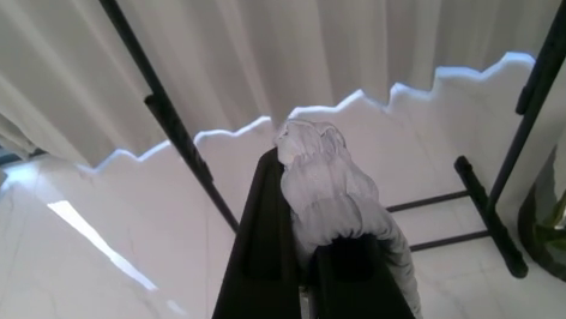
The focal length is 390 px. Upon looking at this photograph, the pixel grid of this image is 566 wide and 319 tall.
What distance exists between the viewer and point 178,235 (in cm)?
136.1

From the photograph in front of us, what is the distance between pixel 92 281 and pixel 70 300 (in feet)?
0.313

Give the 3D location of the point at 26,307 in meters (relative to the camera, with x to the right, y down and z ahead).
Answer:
(-0.901, 0.523, 1.291)

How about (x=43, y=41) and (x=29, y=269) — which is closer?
(x=43, y=41)

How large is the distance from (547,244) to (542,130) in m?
0.700

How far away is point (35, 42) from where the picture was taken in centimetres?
119.3

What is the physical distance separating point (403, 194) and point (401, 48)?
505mm

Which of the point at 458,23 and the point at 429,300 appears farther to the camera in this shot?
the point at 458,23

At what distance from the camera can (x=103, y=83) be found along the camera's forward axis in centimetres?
134.3

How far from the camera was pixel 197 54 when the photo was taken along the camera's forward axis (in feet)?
4.257

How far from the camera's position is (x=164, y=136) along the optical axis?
1.540m

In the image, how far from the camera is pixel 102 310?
1.237m

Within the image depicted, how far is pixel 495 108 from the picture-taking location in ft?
4.704

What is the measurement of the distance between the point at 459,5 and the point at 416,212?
26.99 inches

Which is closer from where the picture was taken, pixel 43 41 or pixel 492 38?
pixel 43 41

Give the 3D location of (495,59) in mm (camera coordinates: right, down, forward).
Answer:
(788, -371, 1498)

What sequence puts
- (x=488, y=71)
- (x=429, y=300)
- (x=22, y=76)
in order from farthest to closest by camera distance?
(x=488, y=71)
(x=22, y=76)
(x=429, y=300)

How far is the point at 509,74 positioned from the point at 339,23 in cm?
70.3

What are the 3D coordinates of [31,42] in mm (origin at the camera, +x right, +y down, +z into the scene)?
(-805, -376, 1198)

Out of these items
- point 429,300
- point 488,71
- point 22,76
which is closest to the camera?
point 429,300

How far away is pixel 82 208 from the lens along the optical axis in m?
1.505

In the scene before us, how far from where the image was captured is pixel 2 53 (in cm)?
118.8

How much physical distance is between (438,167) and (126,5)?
111.6 centimetres
